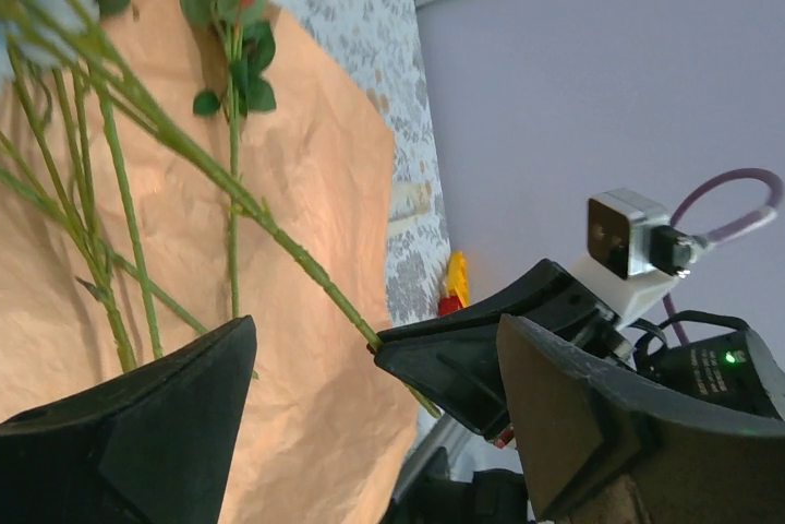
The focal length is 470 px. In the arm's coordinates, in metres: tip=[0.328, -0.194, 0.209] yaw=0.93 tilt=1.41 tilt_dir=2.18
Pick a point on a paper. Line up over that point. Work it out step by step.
Paper: pixel (15, 332)
Where the gripper would land: (46, 361)
Offset right in the picture ≈ -0.016 m
Offset up in the picture ≈ 0.012 m
Picture right, in the arm's axes = (cos(yaw), sin(yaw)) = (cos(0.93), sin(0.93)) = (0.598, 0.802)
Picture up, in the arm's axes = (-sin(yaw), cos(yaw)) = (-0.802, 0.598)
Move = offset right * picture right + offset up * picture up = -0.016 * (0.598, 0.802) + 0.012 * (-0.802, 0.598) = (-0.019, -0.006) m
New position = tip + move = (0.328, -0.194) + (-0.019, -0.006) = (0.309, -0.200) m
Length of the move = sqrt((-0.019)^2 + (-0.006)^2) = 0.01992 m
Lined up before moving (within 0.02 m)? 0.01992 < 0.02, so yes
